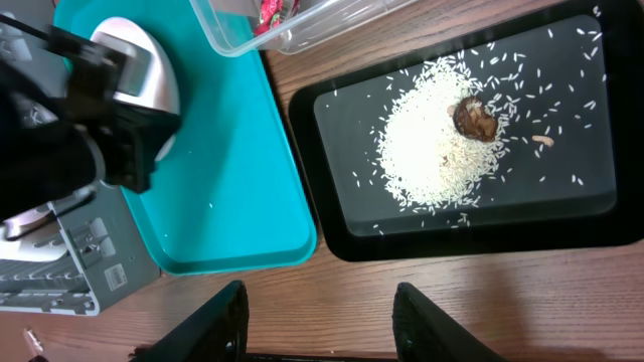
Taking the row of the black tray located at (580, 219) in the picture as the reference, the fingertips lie below it.
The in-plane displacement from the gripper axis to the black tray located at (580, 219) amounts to 229 millimetres right and 79 millimetres down.
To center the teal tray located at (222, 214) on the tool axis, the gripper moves 134 millimetres left and 158 millimetres down.
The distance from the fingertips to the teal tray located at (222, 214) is 377 millimetres.
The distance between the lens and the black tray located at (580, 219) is 285 millimetres.
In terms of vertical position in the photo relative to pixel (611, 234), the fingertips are further down.
